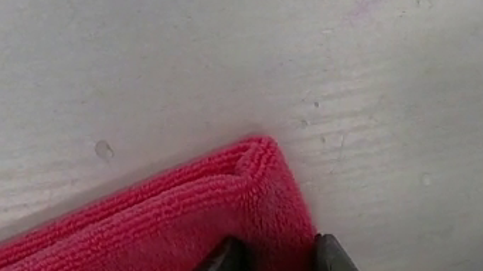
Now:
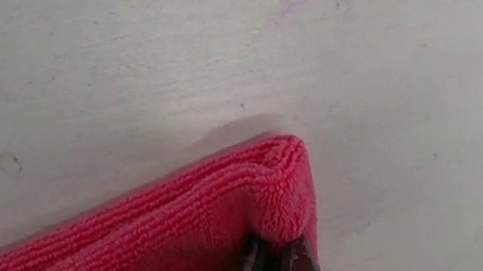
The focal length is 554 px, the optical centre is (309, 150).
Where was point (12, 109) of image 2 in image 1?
[105, 104]
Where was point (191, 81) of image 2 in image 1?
[265, 80]
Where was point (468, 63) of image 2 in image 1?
out of view
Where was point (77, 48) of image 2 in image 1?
[159, 50]
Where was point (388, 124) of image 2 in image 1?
[476, 125]
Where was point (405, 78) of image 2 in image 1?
out of view
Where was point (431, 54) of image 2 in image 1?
out of view
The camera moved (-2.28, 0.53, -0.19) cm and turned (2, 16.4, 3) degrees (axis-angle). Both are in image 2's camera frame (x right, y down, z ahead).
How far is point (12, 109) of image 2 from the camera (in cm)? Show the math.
In image 1: (105, 104)
Lens distortion: small
With the camera's turn undone = (105, 104) rotated by (-2, -16.4, -3) degrees = (-104, 135)
Shift in x = -104 - 12 = -116 px
Pixels from centre = -104 - 309 = -413 px
Depth = (focal length * move right - pixels from centre * move ahead) / shift = (554 * (-2.28) - (-413) * (-0.19)) / (-116) = (-1263.12 - 78.47) / (-116) = -1341.59 / (-116) = 11.6 cm
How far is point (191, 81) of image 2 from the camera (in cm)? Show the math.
In image 1: (265, 80)
Lens distortion: small
With the camera's turn undone = (265, 80) rotated by (-2, -16.4, -3) degrees = (94, 103)
Shift in x = 94 - 191 = -97 px
Pixels from centre = 94 - 309 = -215 px
Depth = (focal length * move right - pixels from centre * move ahead) / shift = (554 * (-2.28) - (-215) * (-0.19)) / (-97) = (-1263.12 - 40.85) / (-97) = -1303.97 / (-97) = 13.4 cm
